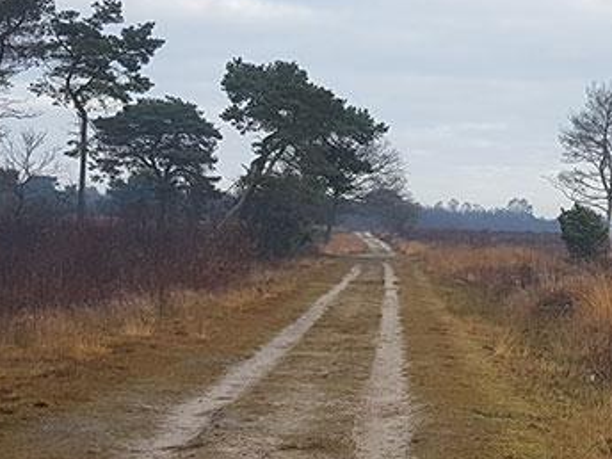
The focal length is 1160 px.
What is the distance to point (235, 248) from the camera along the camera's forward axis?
40.1 m

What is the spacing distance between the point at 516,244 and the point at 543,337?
4926 centimetres

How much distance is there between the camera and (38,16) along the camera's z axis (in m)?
37.0

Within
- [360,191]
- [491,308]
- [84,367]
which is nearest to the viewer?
[84,367]

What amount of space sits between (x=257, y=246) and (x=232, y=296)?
2002cm

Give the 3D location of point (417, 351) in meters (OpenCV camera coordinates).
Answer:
(1.84, 2.01, 19.00)

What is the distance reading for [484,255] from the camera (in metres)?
52.0

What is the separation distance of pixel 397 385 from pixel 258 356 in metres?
3.68

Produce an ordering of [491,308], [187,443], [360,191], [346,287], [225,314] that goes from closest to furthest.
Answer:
1. [187,443]
2. [225,314]
3. [491,308]
4. [346,287]
5. [360,191]

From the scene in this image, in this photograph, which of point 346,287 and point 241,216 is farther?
point 241,216

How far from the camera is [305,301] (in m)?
31.2

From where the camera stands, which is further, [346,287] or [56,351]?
[346,287]

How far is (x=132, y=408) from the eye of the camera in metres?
12.6

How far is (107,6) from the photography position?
4093 cm

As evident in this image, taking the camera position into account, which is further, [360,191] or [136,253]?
[360,191]

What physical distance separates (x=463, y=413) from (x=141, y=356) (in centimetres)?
632

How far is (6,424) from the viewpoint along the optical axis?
11298 mm

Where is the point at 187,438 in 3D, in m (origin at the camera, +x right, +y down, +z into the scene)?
(-1.04, 1.90, 10.86)

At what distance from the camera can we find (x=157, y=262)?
3078 centimetres

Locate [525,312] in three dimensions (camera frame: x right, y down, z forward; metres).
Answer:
(5.22, 1.98, 27.08)

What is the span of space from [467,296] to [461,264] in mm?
15994

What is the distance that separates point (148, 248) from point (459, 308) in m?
9.32

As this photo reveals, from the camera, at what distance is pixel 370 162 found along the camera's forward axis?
5756cm
